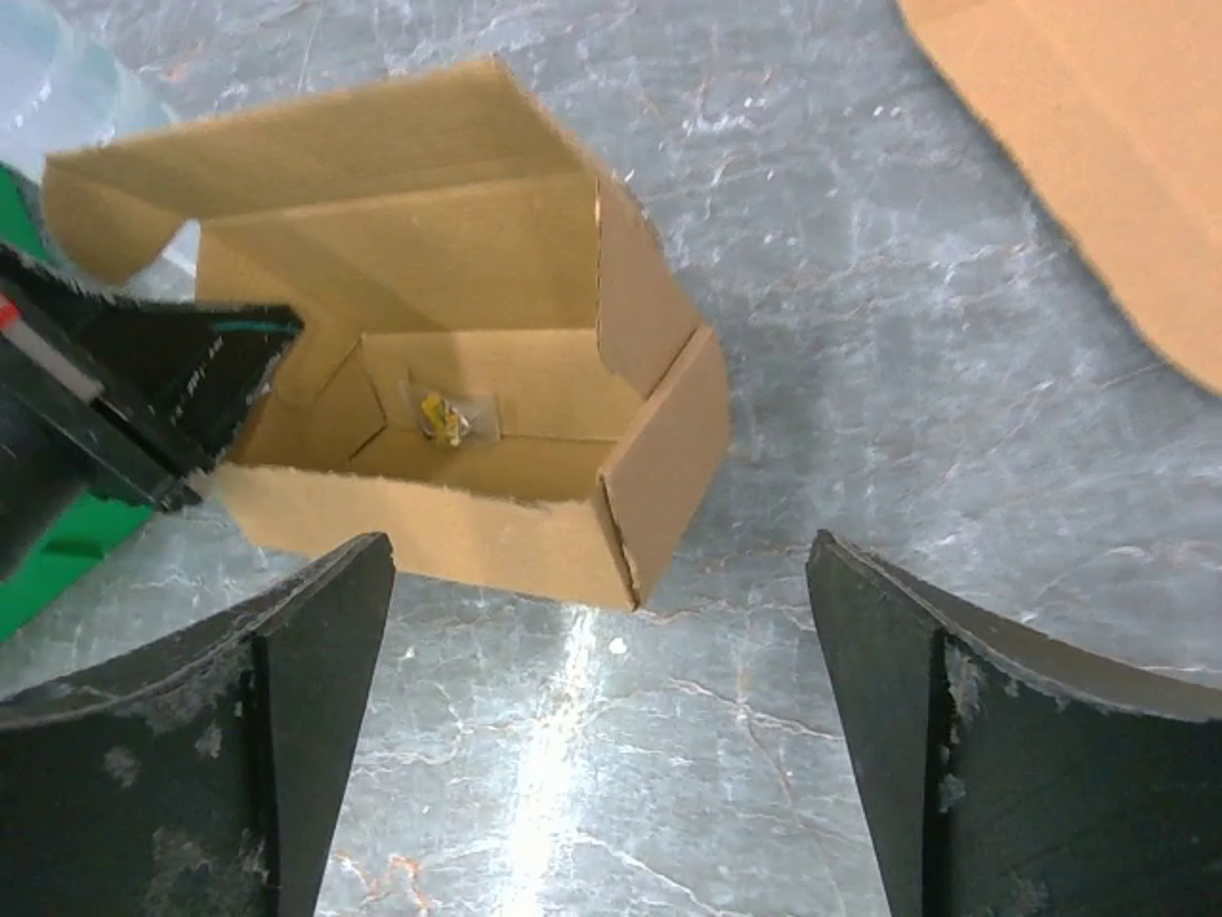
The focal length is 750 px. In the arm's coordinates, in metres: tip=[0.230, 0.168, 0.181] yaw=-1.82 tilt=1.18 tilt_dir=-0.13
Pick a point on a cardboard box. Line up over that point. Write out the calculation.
Cardboard box: at (455, 253)
Going straight down, the gripper lands at: (721, 610)
Error right in the image ≈ -0.069 m
Error up in the image ≈ 0.117 m
Image right, in the arm's axes = (cos(yaw), sin(yaw)) = (cos(-1.82), sin(-1.82)) = (-0.247, -0.969)
Image up, in the arm's axes = (-sin(yaw), cos(yaw)) = (0.969, -0.247)
Move = error right × image right + error up × image up = -0.069 × (-0.247, -0.969) + 0.117 × (0.969, -0.247) = (0.130, 0.038) m
New position = tip + move = (0.230, 0.168) + (0.130, 0.038) = (0.360, 0.206) m
Length of the move = √(0.130² + 0.038²) = 0.135 m
Lined up to begin with (within 0.02 m)? 0.135 ≥ 0.02, so no
